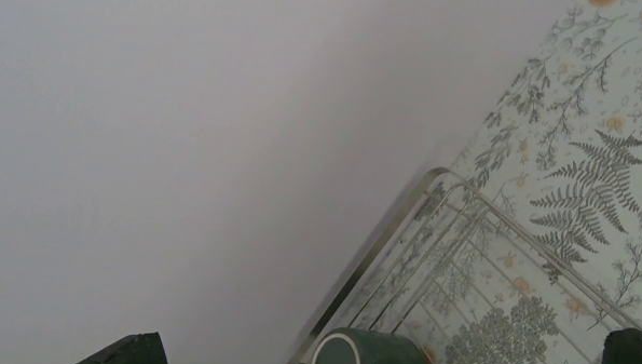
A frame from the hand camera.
Prompt: Pick the nearer of pixel <520, 58> and pixel <367, 361>.
[A] pixel <367, 361>
[B] pixel <520, 58>
Response: [A]

Prompt: Need depth of pixel <492, 41> from the camera.
[A] 71.7 cm
[B] 50.0 cm
Response: [B]

Prompt: depth of pixel <575, 309>
[A] 84.6 cm
[B] 180.0 cm
[C] 39.7 cm
[D] 18.7 cm
Response: [C]

Prompt: Could you estimate how much farther pixel <212, 350> is from the camera than pixel <147, 72>?
[A] 27.7 cm
[B] 18.4 cm
[C] 41.6 cm
[D] 12.2 cm
Response: [B]

